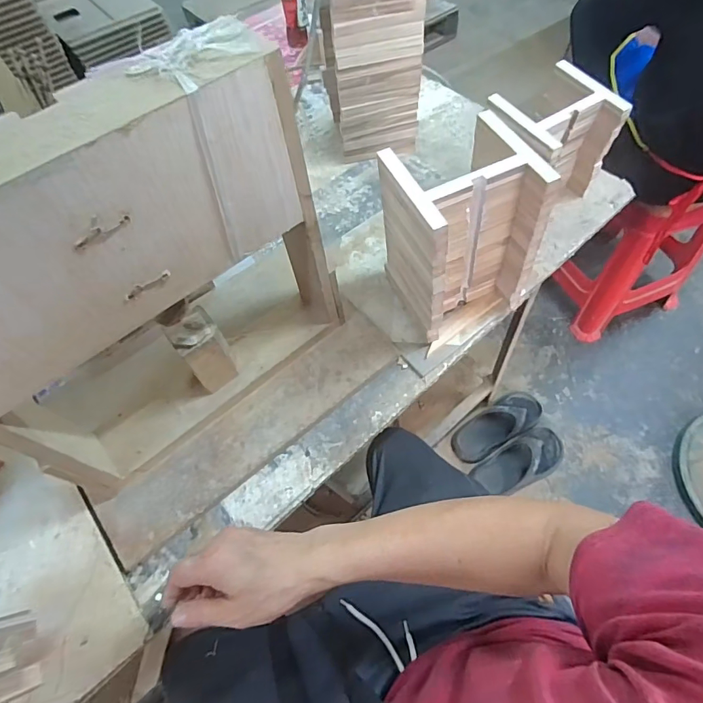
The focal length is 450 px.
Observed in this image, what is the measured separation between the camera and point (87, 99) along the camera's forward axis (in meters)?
0.33

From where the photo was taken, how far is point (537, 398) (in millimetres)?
1302

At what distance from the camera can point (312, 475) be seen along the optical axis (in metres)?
0.62

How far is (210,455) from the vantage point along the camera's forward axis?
620 mm

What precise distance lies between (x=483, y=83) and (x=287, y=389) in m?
1.90

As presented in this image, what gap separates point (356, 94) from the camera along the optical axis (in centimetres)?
77.9

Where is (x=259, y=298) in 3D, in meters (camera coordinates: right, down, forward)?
(-0.152, -0.089, 0.744)

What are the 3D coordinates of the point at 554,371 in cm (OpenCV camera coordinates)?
(60.4, 5.8, 132.4)

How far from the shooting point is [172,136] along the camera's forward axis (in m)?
0.34

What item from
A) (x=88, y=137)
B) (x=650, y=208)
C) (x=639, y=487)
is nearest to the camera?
(x=88, y=137)

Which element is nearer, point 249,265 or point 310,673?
point 310,673

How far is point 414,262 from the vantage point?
590 millimetres

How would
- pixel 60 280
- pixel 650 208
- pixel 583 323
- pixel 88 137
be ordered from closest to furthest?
pixel 88 137
pixel 60 280
pixel 650 208
pixel 583 323

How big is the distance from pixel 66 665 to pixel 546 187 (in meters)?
0.76

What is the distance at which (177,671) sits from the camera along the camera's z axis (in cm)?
65.2

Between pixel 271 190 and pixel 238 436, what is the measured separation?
34.9 cm

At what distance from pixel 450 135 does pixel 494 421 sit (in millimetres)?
740

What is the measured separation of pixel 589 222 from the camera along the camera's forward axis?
0.77m

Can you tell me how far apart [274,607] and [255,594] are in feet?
0.06

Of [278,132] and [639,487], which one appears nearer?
[278,132]

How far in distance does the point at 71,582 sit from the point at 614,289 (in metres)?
1.31

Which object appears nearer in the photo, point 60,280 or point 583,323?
point 60,280

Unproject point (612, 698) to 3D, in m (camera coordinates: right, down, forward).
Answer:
(0.118, 0.157, 0.208)
